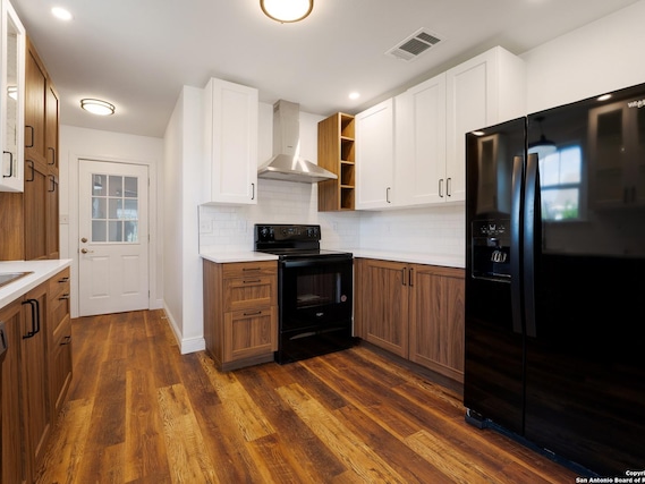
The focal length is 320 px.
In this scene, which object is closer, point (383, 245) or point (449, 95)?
point (449, 95)

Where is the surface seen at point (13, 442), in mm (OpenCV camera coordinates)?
(-1078, 699, 1084)

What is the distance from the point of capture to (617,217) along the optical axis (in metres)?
1.39

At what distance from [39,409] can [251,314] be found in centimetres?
144

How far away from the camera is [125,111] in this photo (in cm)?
354

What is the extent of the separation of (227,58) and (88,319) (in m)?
3.63

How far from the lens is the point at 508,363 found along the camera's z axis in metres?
1.74

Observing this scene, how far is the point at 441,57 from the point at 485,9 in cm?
55

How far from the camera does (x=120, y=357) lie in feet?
9.26

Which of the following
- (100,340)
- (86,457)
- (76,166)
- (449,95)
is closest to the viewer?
(86,457)

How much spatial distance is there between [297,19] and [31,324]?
210 centimetres

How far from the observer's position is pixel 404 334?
2.69 m

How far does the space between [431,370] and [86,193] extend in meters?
4.52

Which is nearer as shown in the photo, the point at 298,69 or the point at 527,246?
the point at 527,246

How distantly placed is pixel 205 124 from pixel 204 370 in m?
2.12

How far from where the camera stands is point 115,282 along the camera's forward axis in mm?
4294

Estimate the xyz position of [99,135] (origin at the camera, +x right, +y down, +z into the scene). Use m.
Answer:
(-2.96, -1.41, 4.17)

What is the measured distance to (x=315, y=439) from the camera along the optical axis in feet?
5.86

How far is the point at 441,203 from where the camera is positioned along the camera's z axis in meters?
2.61

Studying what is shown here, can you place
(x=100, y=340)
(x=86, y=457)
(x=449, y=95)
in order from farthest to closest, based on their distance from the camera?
(x=100, y=340) → (x=449, y=95) → (x=86, y=457)

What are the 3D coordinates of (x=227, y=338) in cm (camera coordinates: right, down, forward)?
(-76, 77, 256)

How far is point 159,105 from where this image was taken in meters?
3.43
